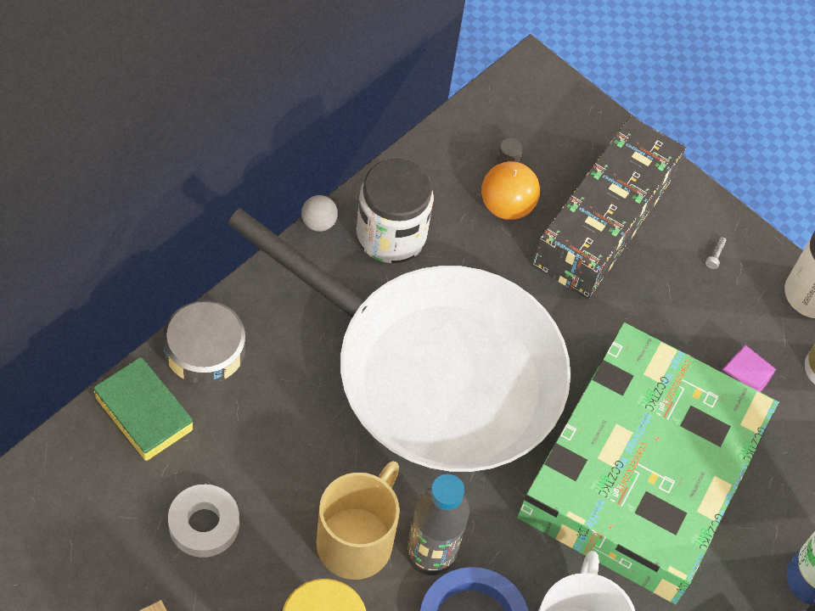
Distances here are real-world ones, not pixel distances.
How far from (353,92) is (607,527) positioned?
0.667 metres

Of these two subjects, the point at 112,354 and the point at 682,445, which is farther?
the point at 112,354

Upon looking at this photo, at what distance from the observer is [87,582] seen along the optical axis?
61.45 inches

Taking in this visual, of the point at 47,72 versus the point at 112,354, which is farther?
the point at 112,354

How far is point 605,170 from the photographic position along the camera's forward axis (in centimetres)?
177.3

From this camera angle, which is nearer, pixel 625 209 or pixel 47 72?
pixel 47 72

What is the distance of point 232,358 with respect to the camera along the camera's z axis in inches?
65.19

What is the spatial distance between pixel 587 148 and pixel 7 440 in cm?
75.9

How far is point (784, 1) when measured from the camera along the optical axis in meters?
2.947

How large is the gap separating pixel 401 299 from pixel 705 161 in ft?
3.884

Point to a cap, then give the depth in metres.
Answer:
(509, 151), 1.823 metres

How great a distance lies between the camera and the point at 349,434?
1662 mm

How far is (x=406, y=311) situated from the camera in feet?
5.673

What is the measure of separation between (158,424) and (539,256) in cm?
45.4

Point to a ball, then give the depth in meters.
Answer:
(319, 213), 1.748 meters

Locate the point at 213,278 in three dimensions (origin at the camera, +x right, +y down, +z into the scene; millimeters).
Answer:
(-243, -34, 2010)

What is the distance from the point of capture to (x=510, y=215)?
1775 millimetres

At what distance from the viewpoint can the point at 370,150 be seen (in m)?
2.115

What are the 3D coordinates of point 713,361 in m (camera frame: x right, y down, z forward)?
(0.333, 0.061, 1.740)
